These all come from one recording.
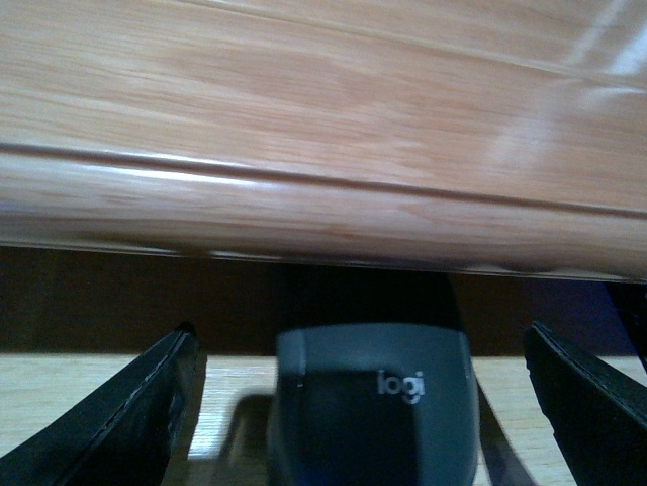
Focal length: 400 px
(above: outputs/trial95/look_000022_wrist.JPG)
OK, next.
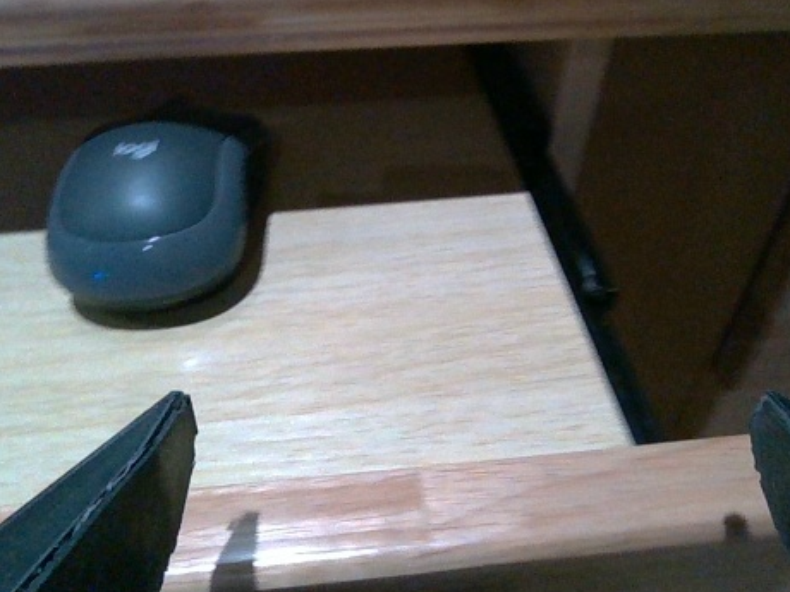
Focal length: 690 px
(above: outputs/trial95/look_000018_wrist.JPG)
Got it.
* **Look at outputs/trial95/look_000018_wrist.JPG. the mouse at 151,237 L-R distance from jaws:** 7.5 cm left
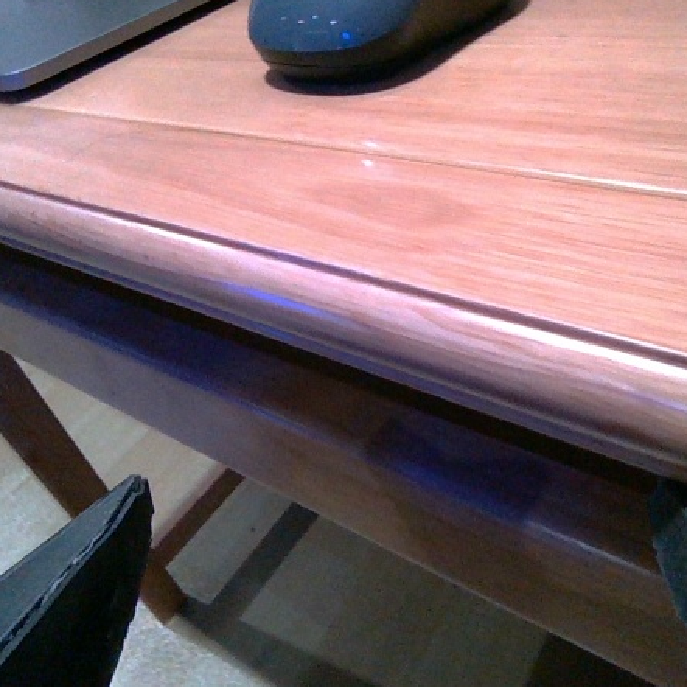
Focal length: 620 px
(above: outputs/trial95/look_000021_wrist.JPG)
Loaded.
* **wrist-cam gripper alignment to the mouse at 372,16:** 0.1 cm left, 6.7 cm up
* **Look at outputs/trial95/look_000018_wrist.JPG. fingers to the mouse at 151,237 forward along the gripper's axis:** 8.1 cm
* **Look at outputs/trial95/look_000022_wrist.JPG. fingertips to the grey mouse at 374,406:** 1.7 cm
